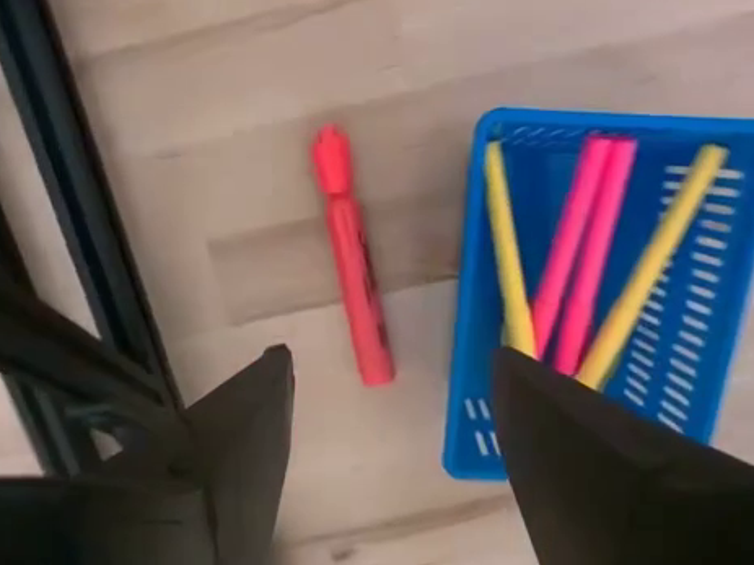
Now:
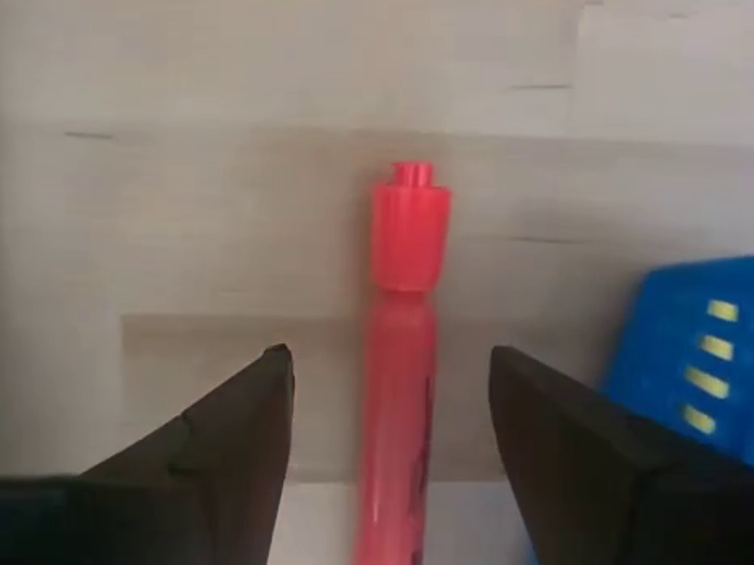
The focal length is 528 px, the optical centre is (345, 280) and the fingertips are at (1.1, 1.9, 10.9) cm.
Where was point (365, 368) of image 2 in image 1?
[331, 237]
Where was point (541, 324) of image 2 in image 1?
[426, 192]
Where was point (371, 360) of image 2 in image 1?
[332, 232]
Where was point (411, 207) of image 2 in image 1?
[327, 151]
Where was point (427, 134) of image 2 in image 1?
[333, 109]
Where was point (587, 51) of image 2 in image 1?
[407, 41]
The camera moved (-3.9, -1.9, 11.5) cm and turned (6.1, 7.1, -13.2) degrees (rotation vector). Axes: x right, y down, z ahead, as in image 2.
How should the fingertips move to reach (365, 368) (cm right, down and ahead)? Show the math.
Match in image 1: (331, 237)
Lens distortion: small
Corrected for the turn = (331, 237) rotated by (-6.1, -7.1, 13.2) degrees = (269, 283)
Shift in x = 269 − 365 = -96 px
Pixels from centre = 269 − 345 = -76 px
Depth = (focal length × move right − pixels from centre × move ahead) / shift = (528 × (-3.9) − (-76) × 11.5) / (-96) = (-2059.2 − (-874)) / (-96) = -1185.2 / (-96) = 12.3 cm
Right of the camera = (x − centre x) × depth / focal length = (365 − 345) × 12.3 / 528 = 0.5 cm
Down from the camera = (y − centre y) × depth / focal length = (368 − 280) × 12.3 / 528 = 2.1 cm
From the fingertips = (right, down, depth) − fingertips = (0.5, 2.1, 12.3) − (1.1, 1.9, 10.9) = (-0.6, 0.2, 1.4) cm
Is that point where the fingertips would close? maybe
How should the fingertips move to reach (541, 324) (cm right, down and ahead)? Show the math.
Match in image 1: (426, 192)
Lens distortion: small
Corrected for the turn = (426, 192) rotated by (-6.1, -7.1, 13.2) degrees = (371, 262)
Shift in x = 371 − 541 = -170 px
Pixels from centre = 371 − 345 = 26 px
Depth = (focal length × move right − pixels from centre × move ahead) / shift = (528 × (-3.9) − 26 × 11.5) / (-170) = (-2059.2 − 299) / (-170) = -2358.2 / (-170) = 13.9 cm
Right of the camera = (x − centre x) × depth / focal length = (541 − 345) × 13.9 / 528 = 5.2 cm
Down from the camera = (y − centre y) × depth / focal length = (324 − 280) × 13.9 / 528 = 1.2 cm
From the fingertips = (right, down, depth) − fingertips = (5.2, 1.2, 13.9) − (1.1, 1.9, 10.9) = (4.1, -0.7, 3.0) cm
Is that point where the fingertips would close? no
